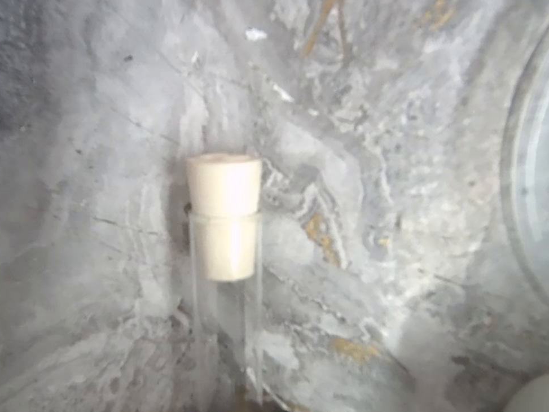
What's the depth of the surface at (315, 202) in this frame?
8.5 cm.

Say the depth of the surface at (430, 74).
8.1 cm.

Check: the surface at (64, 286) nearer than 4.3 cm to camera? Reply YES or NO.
NO.

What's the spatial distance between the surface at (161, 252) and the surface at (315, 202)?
3.6 cm.

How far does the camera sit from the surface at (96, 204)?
8.2 cm.

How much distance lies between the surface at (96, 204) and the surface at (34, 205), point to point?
1.4 cm.

